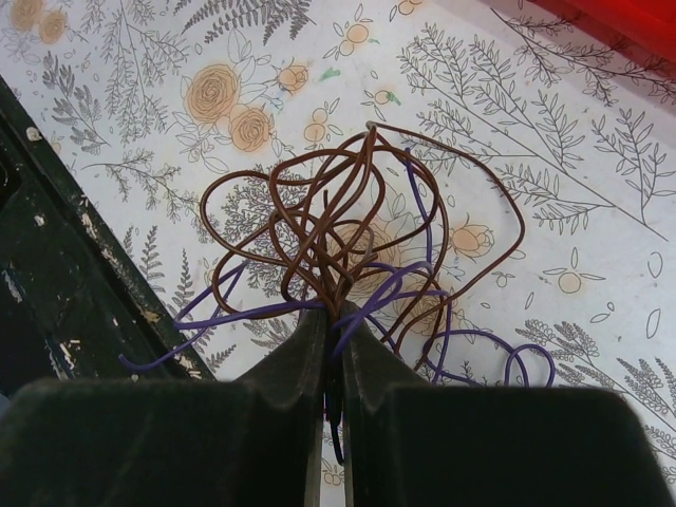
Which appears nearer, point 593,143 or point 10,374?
point 593,143

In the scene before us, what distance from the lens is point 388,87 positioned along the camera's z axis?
0.223 metres

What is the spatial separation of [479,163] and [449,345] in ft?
0.294

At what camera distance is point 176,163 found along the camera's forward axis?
0.265 meters

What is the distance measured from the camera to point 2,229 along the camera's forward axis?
0.319 m

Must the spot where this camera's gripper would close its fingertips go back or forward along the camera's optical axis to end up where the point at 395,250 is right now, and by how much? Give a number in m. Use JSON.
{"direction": "forward", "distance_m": 0.061}

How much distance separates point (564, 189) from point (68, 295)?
12.40 inches

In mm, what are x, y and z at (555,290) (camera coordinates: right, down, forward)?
(97, 15, 185)

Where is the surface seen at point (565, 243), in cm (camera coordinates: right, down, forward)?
(10.2, -0.7, 18.5)

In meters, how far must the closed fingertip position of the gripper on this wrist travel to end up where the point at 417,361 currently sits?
0.072

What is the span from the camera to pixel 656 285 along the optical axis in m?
0.172

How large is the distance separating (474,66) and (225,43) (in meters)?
0.157

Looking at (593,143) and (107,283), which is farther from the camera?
(107,283)

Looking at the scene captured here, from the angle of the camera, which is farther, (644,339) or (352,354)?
(644,339)

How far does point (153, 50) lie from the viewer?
284 mm

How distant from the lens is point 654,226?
0.175 meters

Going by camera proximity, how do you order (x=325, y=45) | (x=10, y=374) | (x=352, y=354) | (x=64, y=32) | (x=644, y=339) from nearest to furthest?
(x=352, y=354), (x=644, y=339), (x=325, y=45), (x=10, y=374), (x=64, y=32)

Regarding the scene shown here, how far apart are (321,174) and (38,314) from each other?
0.257 m

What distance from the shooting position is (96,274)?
0.284 m

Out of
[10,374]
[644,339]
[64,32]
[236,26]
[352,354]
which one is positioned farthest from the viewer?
[64,32]

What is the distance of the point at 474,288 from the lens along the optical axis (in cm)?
19.6

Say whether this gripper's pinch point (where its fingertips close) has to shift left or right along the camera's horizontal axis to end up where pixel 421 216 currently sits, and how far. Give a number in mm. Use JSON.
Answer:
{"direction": "right", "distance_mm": 43}

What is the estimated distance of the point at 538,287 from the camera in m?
0.187

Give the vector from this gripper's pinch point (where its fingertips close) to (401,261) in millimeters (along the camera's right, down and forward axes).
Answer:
(33, -17, 60)

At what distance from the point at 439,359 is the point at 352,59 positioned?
0.553 feet

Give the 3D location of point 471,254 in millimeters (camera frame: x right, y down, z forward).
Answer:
(64, -2, 198)

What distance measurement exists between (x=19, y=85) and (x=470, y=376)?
396 mm
